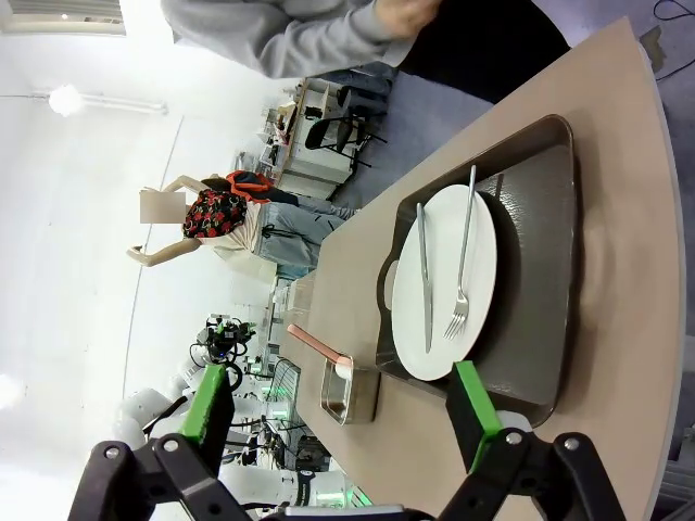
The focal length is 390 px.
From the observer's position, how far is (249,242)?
2.024 m

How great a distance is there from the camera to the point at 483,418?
114 millimetres

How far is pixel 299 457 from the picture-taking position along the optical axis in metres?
2.113

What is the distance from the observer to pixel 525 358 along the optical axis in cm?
34.7

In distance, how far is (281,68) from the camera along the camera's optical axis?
2.132 feet

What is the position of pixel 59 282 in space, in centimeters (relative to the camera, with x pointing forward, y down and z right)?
(349.4, 16.3, -316.8)

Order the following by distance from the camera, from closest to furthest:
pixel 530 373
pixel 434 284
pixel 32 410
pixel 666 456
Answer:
1. pixel 666 456
2. pixel 530 373
3. pixel 434 284
4. pixel 32 410

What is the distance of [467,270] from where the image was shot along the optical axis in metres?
0.452

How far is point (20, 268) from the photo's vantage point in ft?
10.858

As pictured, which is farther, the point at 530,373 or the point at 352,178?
the point at 352,178

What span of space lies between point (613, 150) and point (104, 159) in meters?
4.660

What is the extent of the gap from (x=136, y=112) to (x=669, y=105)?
15.528 feet

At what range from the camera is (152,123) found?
390.6 cm

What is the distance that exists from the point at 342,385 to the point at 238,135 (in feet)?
13.442

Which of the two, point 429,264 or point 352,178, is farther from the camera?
point 352,178

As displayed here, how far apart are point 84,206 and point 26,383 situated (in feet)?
7.098

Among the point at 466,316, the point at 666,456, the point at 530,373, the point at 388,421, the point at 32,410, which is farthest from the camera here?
the point at 32,410

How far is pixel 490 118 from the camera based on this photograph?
0.486 m

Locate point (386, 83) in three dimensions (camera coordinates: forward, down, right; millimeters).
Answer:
(3305, -1680, 339)

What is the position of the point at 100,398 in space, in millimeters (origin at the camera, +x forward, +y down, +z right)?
(3598, 1454, -2755)

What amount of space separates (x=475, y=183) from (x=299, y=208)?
5.263 feet

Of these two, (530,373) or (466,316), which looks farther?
(466,316)

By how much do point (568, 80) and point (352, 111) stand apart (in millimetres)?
3385
